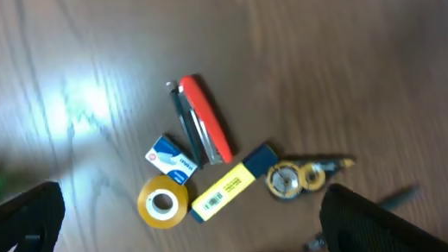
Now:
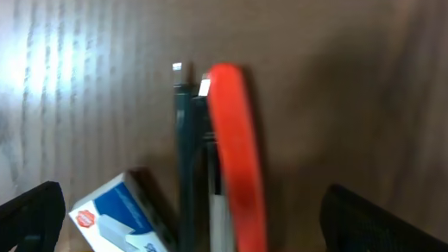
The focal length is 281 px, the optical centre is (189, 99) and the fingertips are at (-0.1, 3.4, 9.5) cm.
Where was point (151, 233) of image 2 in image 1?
[180, 154]
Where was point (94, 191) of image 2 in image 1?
[152, 144]
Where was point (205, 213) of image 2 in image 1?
[198, 139]
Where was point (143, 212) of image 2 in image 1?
[174, 146]
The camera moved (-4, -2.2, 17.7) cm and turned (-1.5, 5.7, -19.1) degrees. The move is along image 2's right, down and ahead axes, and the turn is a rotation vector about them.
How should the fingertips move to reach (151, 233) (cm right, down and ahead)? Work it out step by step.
Match in image 1: (180, 154)
Lens distortion: small
With the camera's turn undone = (180, 154) rotated by (1.5, -5.7, 19.1) degrees = (136, 136)
Shift in y = 136 - 233 = -97 px
Pixels from centre = 136 - 99 = 37 px
Depth = (focal length * move down - pixels from centre * move ahead) / shift = (281 * (-2.2) - 37 * 17.7) / (-97) = (-618.2 - 654.9) / (-97) = -1273.1 / (-97) = 13.1 cm
Right of the camera = (x - centre x) * depth / focal length = (151 - 189) * 13.1 / 281 = -1.8 cm
Down from the camera = (y - centre y) * depth / focal length = (233 - 99) * 13.1 / 281 = 6.2 cm
From the fingertips = (right, down, depth) - fingertips = (-1.8, 6.2, 13.1) - (-0.1, 3.4, 9.5) = (-1.7, 2.8, 3.6) cm
Between the fingers? no
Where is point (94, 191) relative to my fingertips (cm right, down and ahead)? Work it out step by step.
Match in image 1: (152, 144)
Lens distortion: small
With the camera's turn undone = (152, 144) rotated by (1.5, -5.7, 19.1) degrees = (112, 118)
Shift in y = 118 - 191 = -73 px
Pixels from centre = 118 - 99 = 19 px
Depth = (focal length * move down - pixels from centre * move ahead) / shift = (281 * (-2.2) - 19 * 17.7) / (-73) = (-618.2 - 336.3) / (-73) = -954.5 / (-73) = 13.1 cm
Right of the camera = (x - centre x) * depth / focal length = (94 - 189) * 13.1 / 281 = -4.4 cm
Down from the camera = (y - centre y) * depth / focal length = (191 - 99) * 13.1 / 281 = 4.3 cm
From the fingertips = (right, down, depth) - fingertips = (-4.4, 4.3, 13.1) - (-0.1, 3.4, 9.5) = (-4.3, 0.9, 3.6) cm
Between the fingers? no
